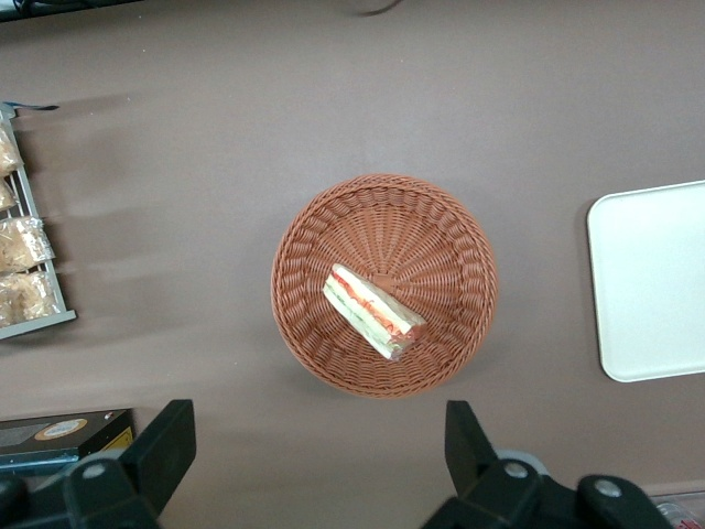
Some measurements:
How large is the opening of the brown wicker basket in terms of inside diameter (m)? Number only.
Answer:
0.275
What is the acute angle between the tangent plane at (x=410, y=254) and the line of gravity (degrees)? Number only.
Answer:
89
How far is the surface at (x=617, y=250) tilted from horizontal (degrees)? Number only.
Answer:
0
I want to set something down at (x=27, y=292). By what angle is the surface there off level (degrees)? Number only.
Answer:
17
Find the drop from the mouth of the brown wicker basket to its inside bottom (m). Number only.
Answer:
0.046
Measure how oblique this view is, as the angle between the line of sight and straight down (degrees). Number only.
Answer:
5
